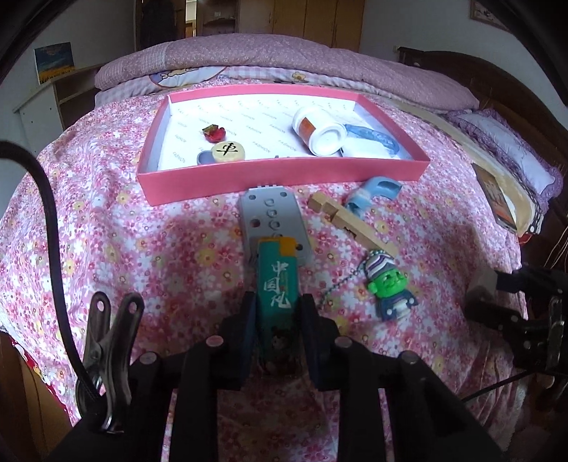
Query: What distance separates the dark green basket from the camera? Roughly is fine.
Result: not in this picture
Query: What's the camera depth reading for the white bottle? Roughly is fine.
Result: 181 millimeters
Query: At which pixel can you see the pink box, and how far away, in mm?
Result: [286, 173], 165 millimeters
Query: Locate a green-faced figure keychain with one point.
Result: [390, 292]
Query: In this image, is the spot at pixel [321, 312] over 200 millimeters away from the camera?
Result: no
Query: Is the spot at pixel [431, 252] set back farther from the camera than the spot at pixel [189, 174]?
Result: yes
